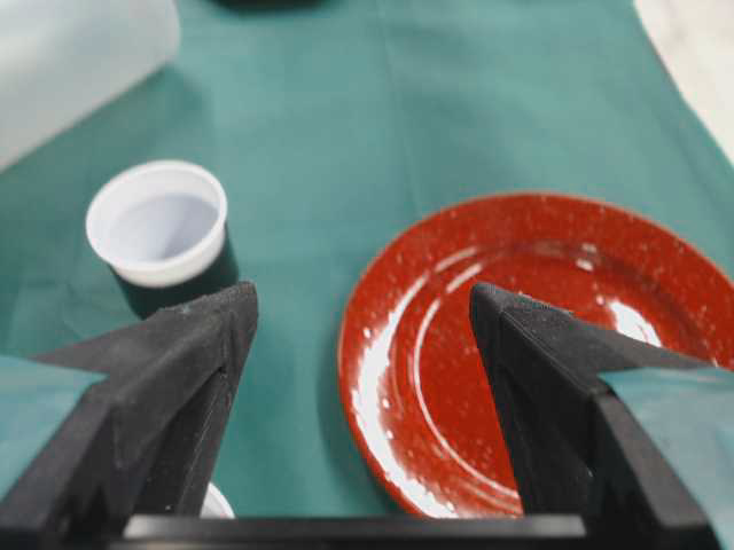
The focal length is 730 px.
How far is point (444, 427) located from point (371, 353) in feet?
0.21

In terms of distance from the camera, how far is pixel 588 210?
1.634ft

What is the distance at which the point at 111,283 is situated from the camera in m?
0.50

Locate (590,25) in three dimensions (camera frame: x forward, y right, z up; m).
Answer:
(0.651, 0.207, 0.218)

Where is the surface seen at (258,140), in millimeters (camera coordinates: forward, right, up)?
(577, -79, 102)

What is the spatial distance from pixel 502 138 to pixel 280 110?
0.593 feet

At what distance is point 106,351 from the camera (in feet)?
0.32

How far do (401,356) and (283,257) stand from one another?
11.6 cm

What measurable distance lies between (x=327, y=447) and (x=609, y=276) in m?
0.22

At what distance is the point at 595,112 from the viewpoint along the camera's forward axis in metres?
0.58

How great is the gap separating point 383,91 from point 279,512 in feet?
1.17

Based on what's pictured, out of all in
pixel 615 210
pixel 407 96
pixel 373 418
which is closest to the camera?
pixel 373 418

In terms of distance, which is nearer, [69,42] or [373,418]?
[373,418]

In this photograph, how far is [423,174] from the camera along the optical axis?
549mm

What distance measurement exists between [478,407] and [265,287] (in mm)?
162

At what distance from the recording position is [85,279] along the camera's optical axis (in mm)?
499

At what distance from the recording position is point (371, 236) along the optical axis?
0.52 m

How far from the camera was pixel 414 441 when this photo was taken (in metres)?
0.41

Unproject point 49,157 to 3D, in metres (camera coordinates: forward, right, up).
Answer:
(0.572, -0.243, 0.088)

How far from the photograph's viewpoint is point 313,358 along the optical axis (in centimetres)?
45.7

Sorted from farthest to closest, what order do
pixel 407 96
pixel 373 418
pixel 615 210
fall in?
pixel 407 96, pixel 615 210, pixel 373 418

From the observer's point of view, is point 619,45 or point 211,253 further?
point 619,45
